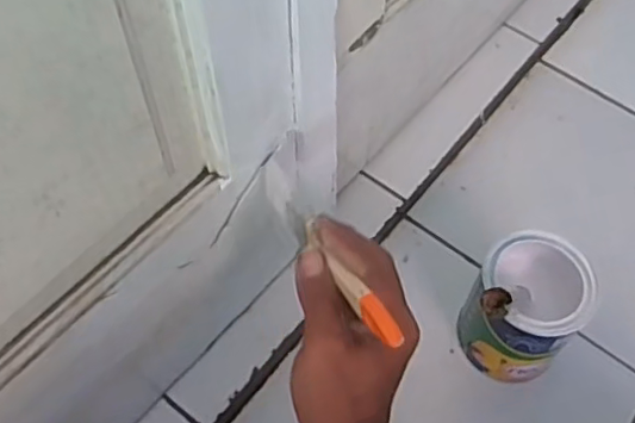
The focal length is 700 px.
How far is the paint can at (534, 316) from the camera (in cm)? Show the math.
Edges: (574, 246), (470, 362)
Real size ≈ 14.1 cm
Apparent size = √((574 − 470)² + (362 − 246)²) = 156 px
Distance from the camera = focal length × real size / apparent size = 700 × 14.1 / 156 = 63.3 cm
